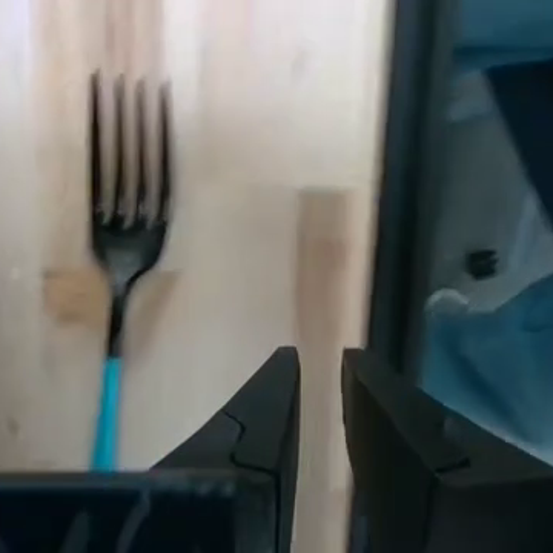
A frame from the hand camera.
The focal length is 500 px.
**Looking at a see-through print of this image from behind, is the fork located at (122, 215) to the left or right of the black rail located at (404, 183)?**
right

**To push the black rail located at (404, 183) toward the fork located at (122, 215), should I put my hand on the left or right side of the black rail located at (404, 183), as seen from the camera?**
right

